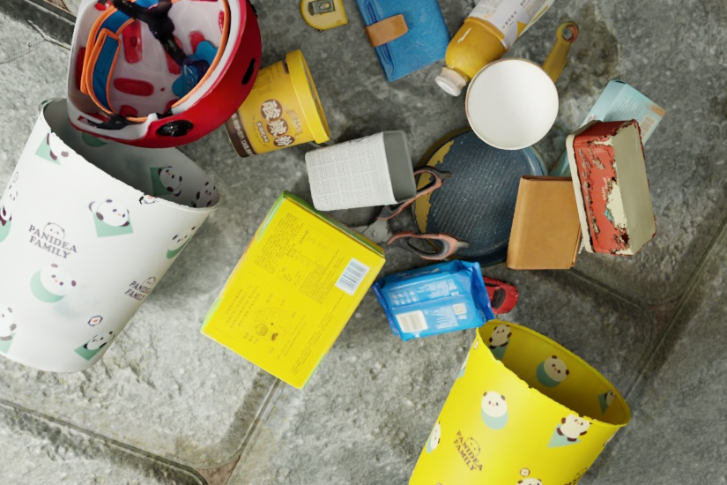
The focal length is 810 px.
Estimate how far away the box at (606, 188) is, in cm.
105.3
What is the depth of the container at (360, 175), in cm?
103.1
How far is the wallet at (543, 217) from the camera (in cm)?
109.9
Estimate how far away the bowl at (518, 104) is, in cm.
101.6
